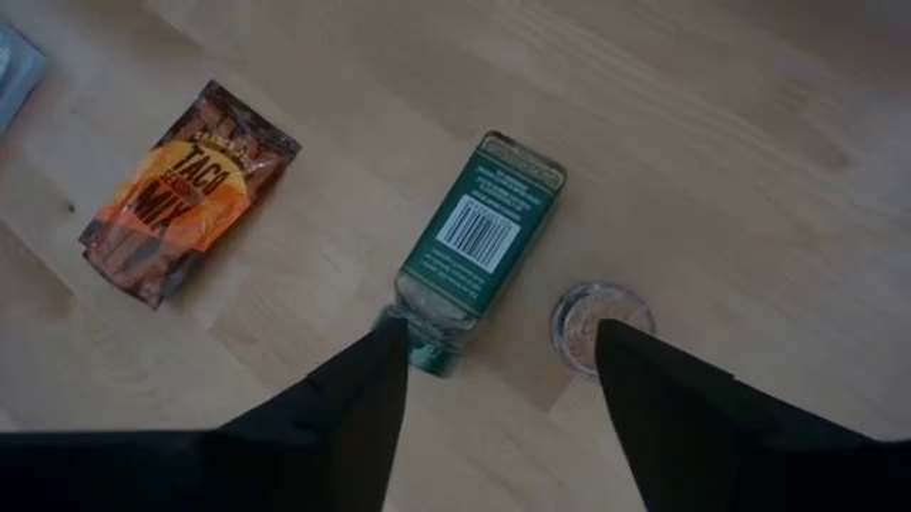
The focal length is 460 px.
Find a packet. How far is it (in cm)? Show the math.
Pixel: (181, 188)
Edges: (111, 283), (257, 114)
Apparent span = √((257 - 111)² + (283 - 114)²) = 223 px
Real span ≈ 12.4 cm
Distance = focal length · real span / apparent span = 460 · 12.4 / 223 = 25.6 cm
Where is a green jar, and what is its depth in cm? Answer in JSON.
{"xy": [477, 249], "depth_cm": 19.6}
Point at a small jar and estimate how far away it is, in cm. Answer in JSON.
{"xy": [581, 316], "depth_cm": 22.7}
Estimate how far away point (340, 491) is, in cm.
6.4
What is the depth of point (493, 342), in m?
0.234
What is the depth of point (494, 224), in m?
0.196
